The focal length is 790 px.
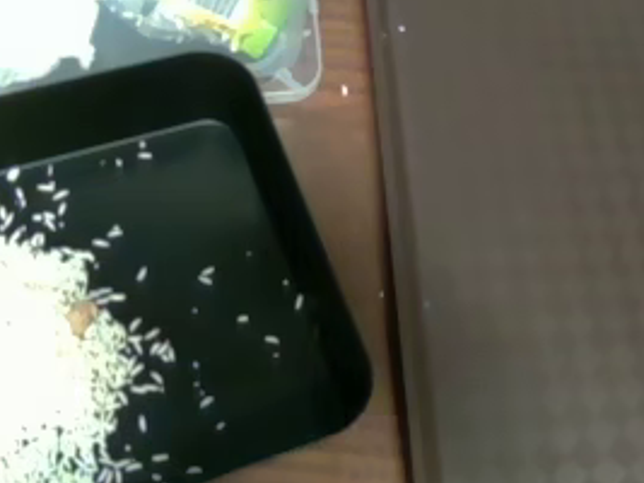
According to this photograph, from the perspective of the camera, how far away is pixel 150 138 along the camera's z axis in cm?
38.8

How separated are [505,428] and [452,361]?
0.037 metres

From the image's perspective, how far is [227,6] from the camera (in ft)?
1.205

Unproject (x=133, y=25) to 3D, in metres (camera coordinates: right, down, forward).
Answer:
(-0.086, -0.100, 0.375)

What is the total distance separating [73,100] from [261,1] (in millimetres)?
95

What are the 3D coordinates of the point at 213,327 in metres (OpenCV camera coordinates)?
(-0.046, 0.038, 0.347)

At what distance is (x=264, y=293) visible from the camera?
13.99 inches

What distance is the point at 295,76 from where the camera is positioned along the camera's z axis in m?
0.403

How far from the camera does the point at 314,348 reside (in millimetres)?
344

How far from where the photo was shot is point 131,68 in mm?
357

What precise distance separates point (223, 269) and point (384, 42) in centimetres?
15.4

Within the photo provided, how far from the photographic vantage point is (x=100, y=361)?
0.337 m

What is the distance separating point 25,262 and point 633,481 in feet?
0.924

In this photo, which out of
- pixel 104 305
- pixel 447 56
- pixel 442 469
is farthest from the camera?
pixel 447 56

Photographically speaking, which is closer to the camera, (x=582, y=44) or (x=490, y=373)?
(x=490, y=373)

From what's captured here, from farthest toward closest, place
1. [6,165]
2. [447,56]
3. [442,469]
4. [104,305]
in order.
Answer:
[447,56] → [6,165] → [104,305] → [442,469]

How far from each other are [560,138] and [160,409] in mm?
239

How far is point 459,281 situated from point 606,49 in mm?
173

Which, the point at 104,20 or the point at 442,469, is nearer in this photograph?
the point at 442,469

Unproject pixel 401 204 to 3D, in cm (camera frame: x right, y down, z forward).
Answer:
(3.9, -1.8, 37.6)

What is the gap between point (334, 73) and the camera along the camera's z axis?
0.416 m

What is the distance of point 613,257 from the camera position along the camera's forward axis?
0.373m

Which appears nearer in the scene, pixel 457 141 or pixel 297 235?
pixel 297 235
